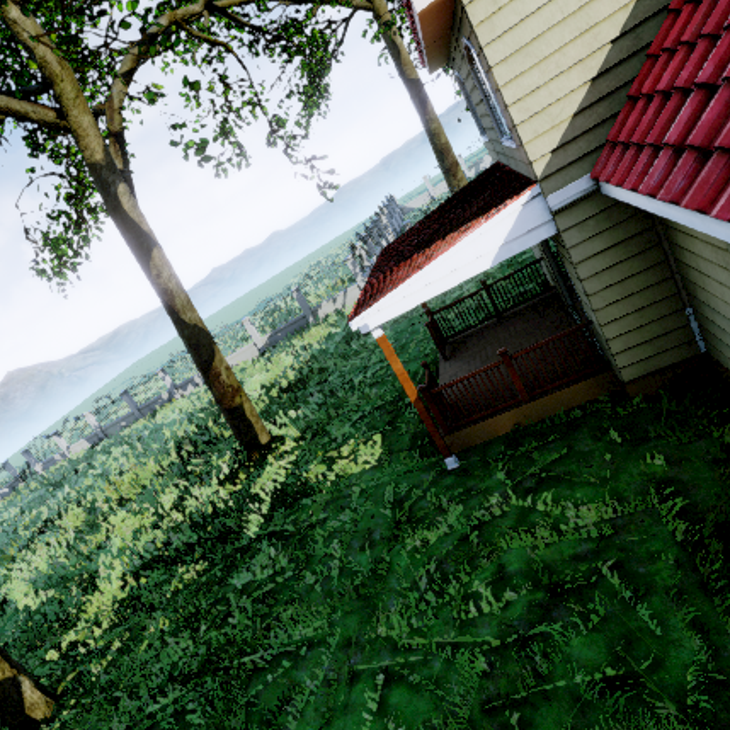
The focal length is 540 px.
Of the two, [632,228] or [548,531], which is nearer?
[548,531]

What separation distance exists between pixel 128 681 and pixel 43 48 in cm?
1368

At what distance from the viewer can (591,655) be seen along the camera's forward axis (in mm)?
5319

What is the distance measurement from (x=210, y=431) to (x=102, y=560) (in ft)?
20.8

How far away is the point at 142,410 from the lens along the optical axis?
105ft

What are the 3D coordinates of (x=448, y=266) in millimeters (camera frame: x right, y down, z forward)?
(1158, -1388, 8394)

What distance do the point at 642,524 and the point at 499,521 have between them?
5.97ft

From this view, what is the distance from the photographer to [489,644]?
596cm

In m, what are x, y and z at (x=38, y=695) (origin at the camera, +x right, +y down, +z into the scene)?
(-5.95, 6.01, 8.69)

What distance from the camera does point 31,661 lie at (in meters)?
10.9

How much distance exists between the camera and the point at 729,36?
5144mm

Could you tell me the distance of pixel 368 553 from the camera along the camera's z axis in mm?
8500

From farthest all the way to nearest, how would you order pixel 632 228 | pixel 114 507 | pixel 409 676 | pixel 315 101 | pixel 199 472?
pixel 315 101, pixel 114 507, pixel 199 472, pixel 632 228, pixel 409 676

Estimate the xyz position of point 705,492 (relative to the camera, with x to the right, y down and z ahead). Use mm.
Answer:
(3795, 1494, 6560)

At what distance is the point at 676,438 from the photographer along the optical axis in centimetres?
754

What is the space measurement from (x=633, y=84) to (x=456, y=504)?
5.85 m

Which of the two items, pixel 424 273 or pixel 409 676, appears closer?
pixel 409 676

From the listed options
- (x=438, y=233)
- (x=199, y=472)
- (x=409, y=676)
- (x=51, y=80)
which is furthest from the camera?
(x=199, y=472)

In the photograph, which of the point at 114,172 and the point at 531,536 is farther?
the point at 114,172

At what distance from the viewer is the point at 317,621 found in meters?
7.41

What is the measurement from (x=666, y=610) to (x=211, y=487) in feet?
38.9

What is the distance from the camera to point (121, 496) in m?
18.0

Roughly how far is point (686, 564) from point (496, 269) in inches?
579
